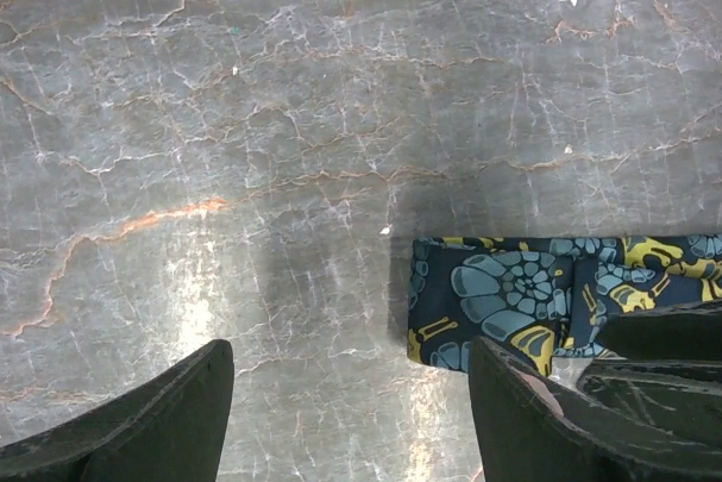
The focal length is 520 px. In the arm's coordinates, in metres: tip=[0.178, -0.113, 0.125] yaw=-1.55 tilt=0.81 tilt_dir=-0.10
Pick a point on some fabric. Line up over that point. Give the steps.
Fabric: pixel (531, 292)
Where the gripper would land: (323, 306)
Offset right in the picture ≈ 0.083 m
Offset up in the picture ≈ 0.010 m
Picture right, in the arm's axes = (cos(yaw), sin(yaw)) = (cos(-1.55), sin(-1.55)) = (0.021, -1.000)
Picture up, in the arm's axes = (-sin(yaw), cos(yaw)) = (1.000, 0.021)
Move = offset right * picture right + offset up * picture up = 0.083 * (0.021, -1.000) + 0.010 * (1.000, 0.021) = (0.012, -0.083) m
Target = tip + move = (0.178, -0.113) + (0.012, -0.083) = (0.190, -0.196) m
Length of the move = sqrt(0.012^2 + (-0.083)^2) = 0.084 m
Already lined up (within 0.02 m)? 0.084 >= 0.02, so no
